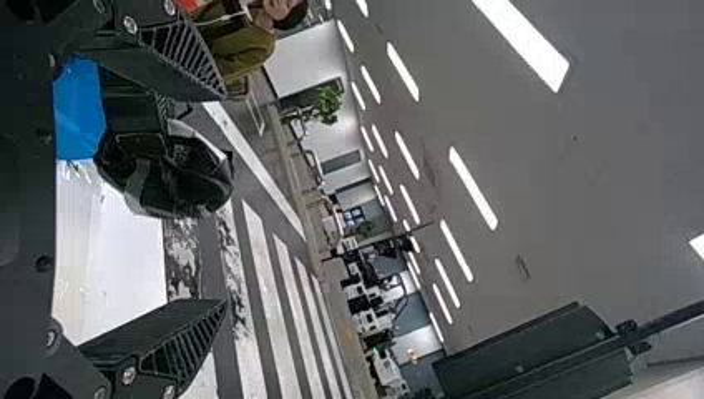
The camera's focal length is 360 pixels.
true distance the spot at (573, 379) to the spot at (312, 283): 5.2 m
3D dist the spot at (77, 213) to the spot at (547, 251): 3.8 m
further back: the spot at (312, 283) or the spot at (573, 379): the spot at (312, 283)
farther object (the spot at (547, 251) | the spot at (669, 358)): the spot at (547, 251)
